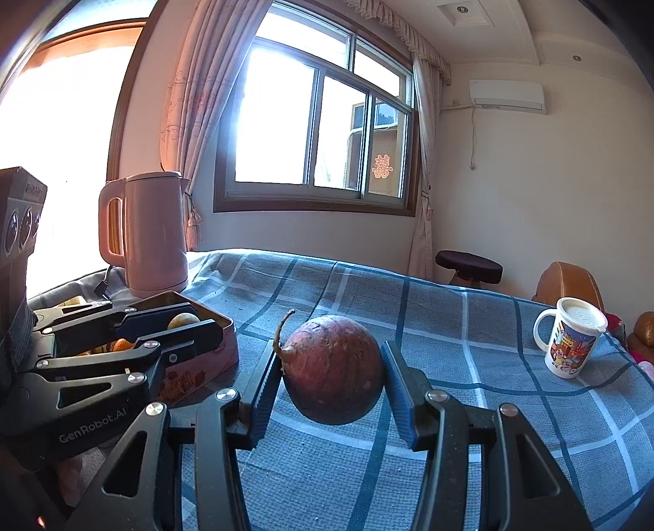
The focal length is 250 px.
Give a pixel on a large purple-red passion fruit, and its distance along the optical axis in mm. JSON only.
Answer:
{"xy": [333, 370], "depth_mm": 90}

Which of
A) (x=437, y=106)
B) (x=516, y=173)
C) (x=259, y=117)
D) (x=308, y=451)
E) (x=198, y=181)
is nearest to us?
(x=308, y=451)

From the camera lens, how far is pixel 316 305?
1.286 feet

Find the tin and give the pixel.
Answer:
(217, 351)

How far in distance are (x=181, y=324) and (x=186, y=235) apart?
3.299 ft

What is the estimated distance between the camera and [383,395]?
23.2cm

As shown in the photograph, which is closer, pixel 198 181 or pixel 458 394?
pixel 458 394

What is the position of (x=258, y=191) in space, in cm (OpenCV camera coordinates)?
(-38.9, -49.3, 127.5)

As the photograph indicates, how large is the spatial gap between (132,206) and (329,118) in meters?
1.543

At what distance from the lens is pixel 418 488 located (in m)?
0.128

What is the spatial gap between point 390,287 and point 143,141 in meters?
1.157

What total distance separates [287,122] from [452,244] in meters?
1.902

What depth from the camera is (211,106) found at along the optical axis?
2.610ft

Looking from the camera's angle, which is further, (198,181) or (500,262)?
(500,262)

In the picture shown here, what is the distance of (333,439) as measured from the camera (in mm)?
177

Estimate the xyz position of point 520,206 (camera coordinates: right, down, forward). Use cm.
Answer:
(173.2, -68.4, 171.7)

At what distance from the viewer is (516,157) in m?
1.617

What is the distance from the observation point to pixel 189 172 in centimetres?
86.6

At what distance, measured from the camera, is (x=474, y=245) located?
2131mm
